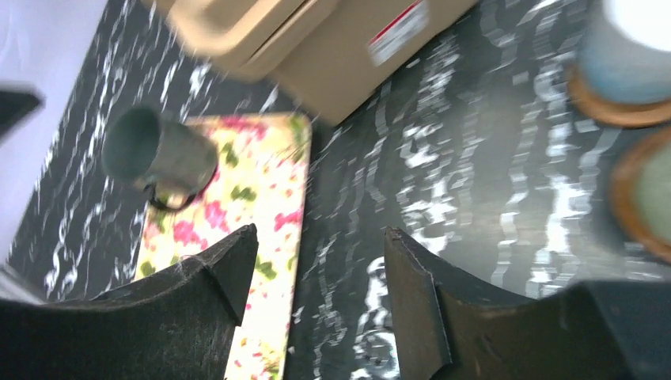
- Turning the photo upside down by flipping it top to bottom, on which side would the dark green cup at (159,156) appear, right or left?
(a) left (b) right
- (a)
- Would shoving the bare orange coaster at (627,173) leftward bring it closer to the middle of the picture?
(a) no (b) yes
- (b)
